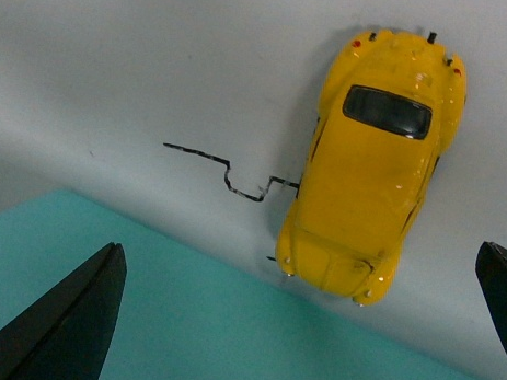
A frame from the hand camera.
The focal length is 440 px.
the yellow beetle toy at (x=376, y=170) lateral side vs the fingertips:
right
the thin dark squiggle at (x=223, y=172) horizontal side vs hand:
left
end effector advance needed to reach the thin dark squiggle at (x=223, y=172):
8.6 cm
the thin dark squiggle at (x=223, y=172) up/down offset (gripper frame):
down 3.4 cm
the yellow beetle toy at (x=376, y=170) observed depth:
13.3 cm
